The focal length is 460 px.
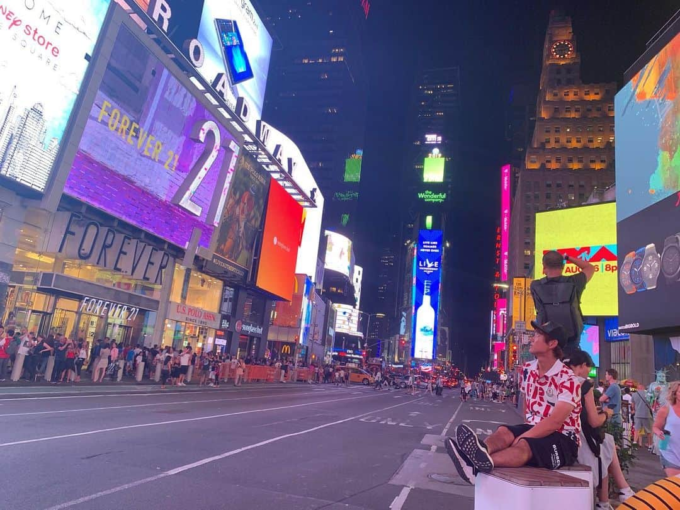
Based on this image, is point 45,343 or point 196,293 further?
point 196,293

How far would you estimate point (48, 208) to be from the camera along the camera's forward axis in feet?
66.8

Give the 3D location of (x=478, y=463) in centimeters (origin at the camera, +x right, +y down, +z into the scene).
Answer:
(98, 146, 326)

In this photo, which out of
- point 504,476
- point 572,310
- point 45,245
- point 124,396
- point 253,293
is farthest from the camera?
point 253,293

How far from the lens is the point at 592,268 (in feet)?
17.1

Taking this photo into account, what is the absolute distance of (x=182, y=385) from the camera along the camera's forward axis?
24.5m

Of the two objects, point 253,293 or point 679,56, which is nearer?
point 679,56

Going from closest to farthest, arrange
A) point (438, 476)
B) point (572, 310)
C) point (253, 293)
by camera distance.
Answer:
1. point (572, 310)
2. point (438, 476)
3. point (253, 293)

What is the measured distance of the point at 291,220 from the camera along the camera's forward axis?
163 ft

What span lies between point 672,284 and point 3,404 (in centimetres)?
2185

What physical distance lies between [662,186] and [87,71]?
79.0 ft

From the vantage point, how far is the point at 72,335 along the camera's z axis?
25406 millimetres

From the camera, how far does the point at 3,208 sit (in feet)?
65.1

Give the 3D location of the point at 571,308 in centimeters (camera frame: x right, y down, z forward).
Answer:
(248, 58, 495)

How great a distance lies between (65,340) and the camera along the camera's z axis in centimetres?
1883

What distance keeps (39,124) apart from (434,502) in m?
20.1

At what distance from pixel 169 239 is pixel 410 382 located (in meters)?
28.5

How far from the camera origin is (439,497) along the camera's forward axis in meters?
6.31

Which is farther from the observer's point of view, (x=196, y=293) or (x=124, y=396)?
(x=196, y=293)

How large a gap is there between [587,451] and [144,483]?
5012 millimetres

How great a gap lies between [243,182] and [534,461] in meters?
36.6

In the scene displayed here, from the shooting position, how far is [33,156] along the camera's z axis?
18891 mm

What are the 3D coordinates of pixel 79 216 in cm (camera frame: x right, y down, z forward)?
(-1364, -199, 2417)
